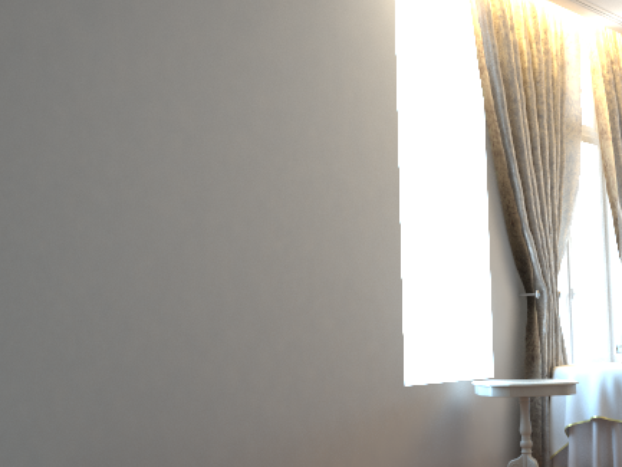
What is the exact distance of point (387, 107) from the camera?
30.7 ft

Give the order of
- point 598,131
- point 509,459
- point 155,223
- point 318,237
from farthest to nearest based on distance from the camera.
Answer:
point 598,131 > point 509,459 > point 318,237 > point 155,223

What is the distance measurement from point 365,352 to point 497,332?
197 cm

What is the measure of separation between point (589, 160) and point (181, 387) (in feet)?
22.7

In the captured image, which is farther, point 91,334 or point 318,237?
point 318,237

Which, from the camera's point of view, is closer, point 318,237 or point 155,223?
point 155,223

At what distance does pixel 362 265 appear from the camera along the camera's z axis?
8.96 metres

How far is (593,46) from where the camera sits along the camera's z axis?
40.3 ft

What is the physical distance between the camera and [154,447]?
7.18 metres

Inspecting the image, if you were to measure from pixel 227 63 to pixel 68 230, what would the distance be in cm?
171

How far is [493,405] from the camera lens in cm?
1038

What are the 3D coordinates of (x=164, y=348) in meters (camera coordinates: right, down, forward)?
(-0.82, 0.64, 7.28)

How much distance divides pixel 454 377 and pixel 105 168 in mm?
4591

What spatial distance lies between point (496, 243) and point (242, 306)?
11.1 feet

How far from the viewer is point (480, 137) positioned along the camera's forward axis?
10.6 metres

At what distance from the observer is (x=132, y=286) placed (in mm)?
7103

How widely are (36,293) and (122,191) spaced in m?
0.83

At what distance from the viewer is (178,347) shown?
291 inches

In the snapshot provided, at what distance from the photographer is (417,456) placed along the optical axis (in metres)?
9.39

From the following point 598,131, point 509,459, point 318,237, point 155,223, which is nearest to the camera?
point 155,223

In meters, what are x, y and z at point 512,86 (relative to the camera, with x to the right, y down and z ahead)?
(1.71, -1.24, 10.69)

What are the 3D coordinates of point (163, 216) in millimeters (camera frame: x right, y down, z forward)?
(-842, -102, 7326)

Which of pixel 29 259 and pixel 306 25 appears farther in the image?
pixel 306 25
